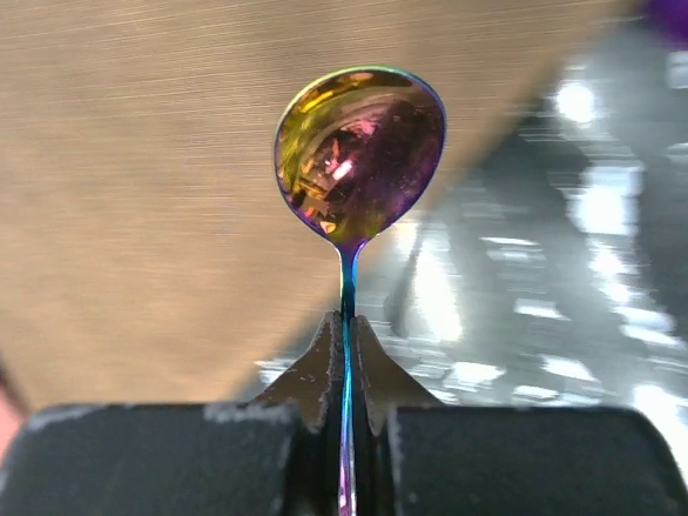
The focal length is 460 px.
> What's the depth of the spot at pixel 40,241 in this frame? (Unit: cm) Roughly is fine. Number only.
28
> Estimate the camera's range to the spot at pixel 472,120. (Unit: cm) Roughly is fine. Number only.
17
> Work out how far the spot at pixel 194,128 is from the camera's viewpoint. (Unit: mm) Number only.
208
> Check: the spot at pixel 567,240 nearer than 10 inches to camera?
Yes
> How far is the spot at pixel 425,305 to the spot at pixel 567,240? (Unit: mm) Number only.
68
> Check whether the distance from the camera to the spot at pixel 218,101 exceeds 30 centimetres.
No
